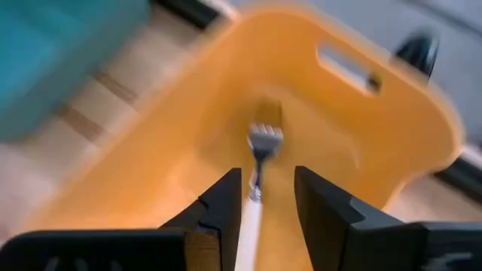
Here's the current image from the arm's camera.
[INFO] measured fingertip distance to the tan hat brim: not in frame
